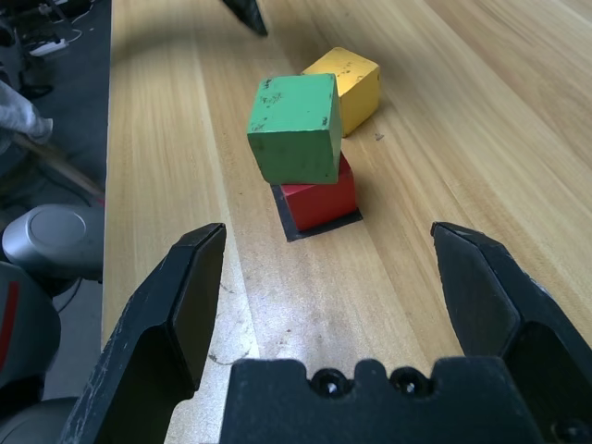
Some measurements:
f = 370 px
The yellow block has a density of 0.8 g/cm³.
Input: Can you tell how far the red block at (318, 199) is from the camera?
Output: Somewhere near 21.0 cm.
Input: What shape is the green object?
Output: A cube
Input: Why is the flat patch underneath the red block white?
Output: It isn't white; it's black.
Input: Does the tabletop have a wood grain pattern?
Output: Yes, the tabletop shows a wood grain pattern.
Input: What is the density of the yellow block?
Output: 0.8 g/cm³
